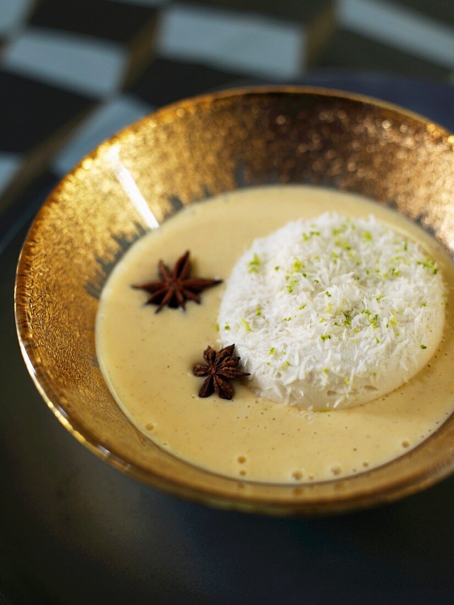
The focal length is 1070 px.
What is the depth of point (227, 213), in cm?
37.7
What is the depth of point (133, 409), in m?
0.321
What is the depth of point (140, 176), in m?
0.376
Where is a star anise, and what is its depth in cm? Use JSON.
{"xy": [176, 285], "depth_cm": 34.6}
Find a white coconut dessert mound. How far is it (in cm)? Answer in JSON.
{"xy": [332, 312], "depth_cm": 31.6}
